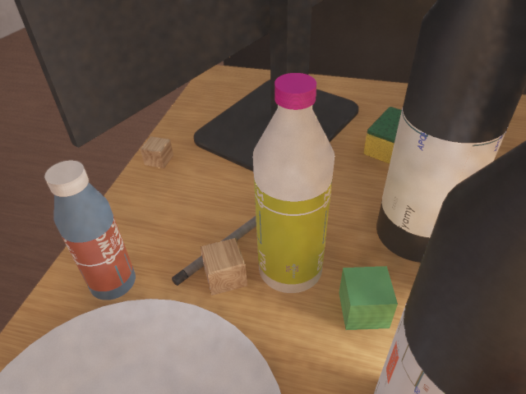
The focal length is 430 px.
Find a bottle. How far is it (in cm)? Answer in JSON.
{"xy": [292, 189], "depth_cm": 33.7}
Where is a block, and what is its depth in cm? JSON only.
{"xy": [367, 298], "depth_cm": 38.0}
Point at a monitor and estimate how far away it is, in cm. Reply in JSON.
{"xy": [164, 52], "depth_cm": 40.5}
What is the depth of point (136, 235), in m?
0.495
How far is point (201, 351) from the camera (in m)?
0.379
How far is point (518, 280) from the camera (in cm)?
15.1
